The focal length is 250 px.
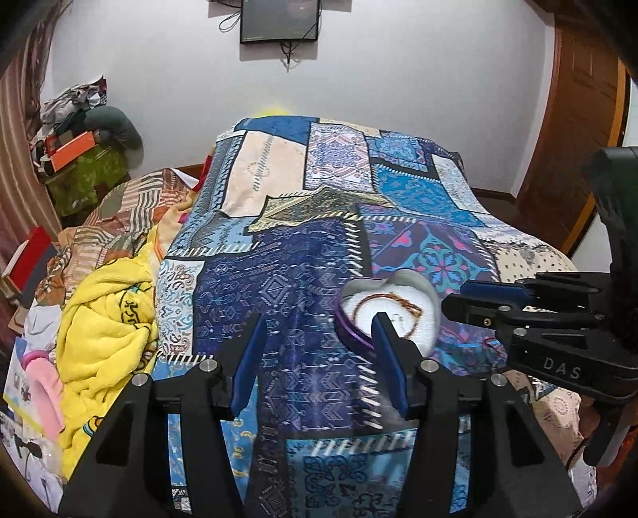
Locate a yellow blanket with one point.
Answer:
(104, 319)

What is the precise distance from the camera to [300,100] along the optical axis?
117.3 cm

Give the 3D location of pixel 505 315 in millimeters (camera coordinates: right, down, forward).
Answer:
(101, 32, 103)

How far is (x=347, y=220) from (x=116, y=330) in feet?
1.215

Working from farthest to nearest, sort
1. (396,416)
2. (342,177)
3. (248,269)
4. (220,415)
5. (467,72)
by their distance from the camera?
1. (467,72)
2. (342,177)
3. (248,269)
4. (396,416)
5. (220,415)

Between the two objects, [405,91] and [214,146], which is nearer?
[214,146]

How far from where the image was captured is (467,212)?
54.0 centimetres

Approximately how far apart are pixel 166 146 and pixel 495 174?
2490 millimetres

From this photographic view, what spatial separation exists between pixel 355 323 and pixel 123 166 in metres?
1.707

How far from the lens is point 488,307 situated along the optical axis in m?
0.121

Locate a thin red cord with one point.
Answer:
[413, 309]

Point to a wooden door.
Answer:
(578, 120)

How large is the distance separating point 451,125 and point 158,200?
173.4 centimetres

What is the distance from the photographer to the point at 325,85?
112.2 centimetres

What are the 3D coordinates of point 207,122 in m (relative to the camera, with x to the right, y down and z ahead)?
(-0.656, -0.779, 1.164)

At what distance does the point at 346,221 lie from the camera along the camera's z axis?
1.068 feet

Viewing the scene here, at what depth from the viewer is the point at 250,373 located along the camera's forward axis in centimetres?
8.5

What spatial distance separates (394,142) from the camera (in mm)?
685

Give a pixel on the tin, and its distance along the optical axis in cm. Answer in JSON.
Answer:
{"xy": [346, 330], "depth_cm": 20.0}

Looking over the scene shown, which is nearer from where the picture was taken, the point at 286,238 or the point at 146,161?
the point at 286,238

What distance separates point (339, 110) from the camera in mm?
1240
